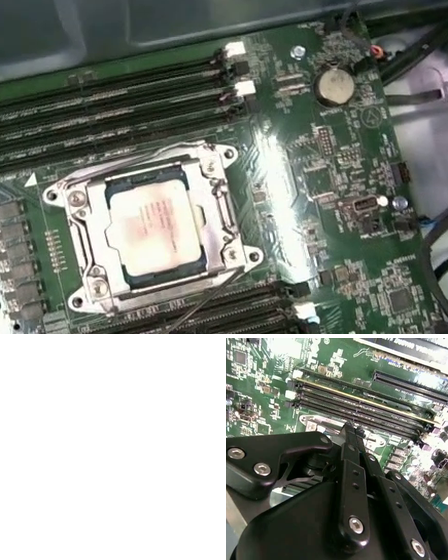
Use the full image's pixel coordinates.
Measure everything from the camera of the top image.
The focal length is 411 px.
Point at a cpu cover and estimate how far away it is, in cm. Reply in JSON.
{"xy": [88, 221], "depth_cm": 20.5}
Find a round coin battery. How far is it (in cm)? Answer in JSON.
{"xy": [333, 85], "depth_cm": 22.0}
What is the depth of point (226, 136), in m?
0.219
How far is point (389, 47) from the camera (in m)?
0.246
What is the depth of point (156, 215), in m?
0.205
